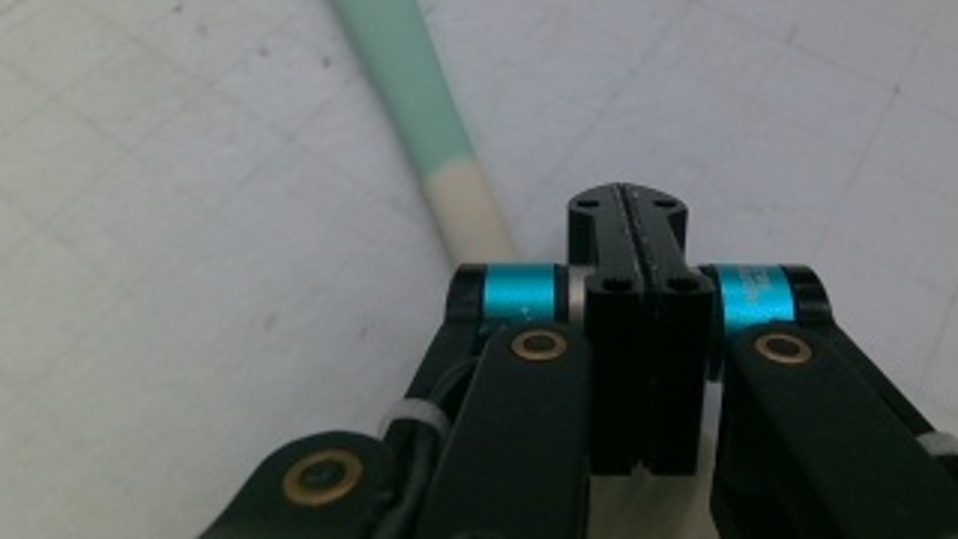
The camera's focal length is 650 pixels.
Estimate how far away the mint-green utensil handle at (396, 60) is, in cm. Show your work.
Real span ≈ 1.5 cm
Endpoints: (367, 74), (433, 45)
Span in pixels = √((433 - 367)² + (74 - 45)²) = 72 px
Depth = focal length × real span / span in pixels = 650 × 1.5 / 72 = 13.5 cm
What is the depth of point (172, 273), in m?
0.11
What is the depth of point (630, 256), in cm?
8.1
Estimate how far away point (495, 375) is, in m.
0.06
